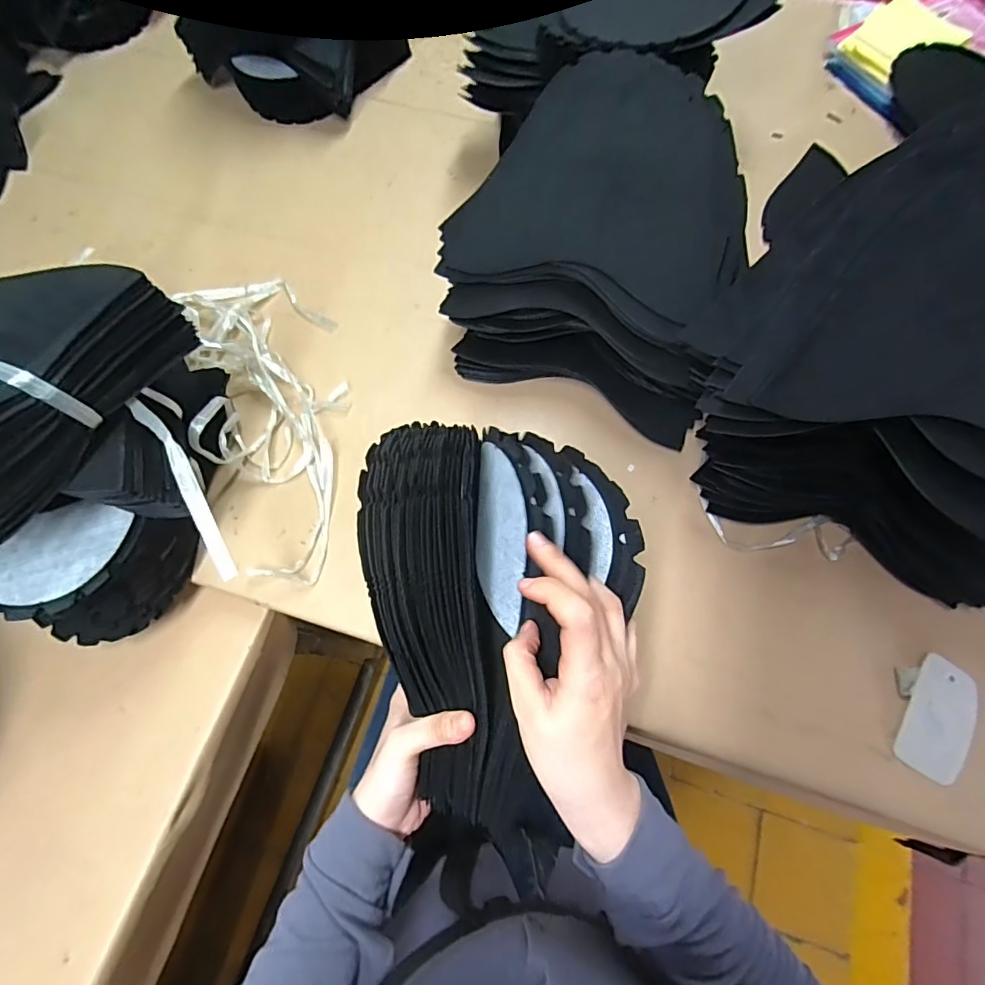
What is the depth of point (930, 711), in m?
0.445
